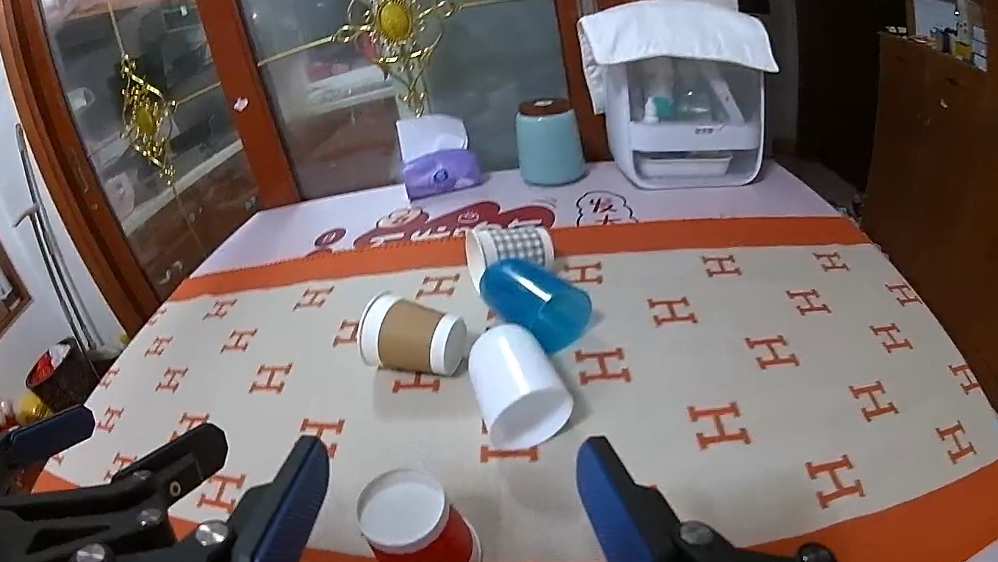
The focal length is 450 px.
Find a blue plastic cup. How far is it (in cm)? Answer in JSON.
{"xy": [534, 300], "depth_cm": 38.9}
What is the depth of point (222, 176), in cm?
101.6
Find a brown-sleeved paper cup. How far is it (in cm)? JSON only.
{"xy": [414, 333], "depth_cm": 39.6}
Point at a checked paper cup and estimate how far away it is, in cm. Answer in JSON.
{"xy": [509, 251], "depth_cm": 47.1}
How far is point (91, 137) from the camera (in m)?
0.917
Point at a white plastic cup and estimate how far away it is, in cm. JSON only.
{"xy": [516, 384], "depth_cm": 31.6}
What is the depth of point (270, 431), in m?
0.404
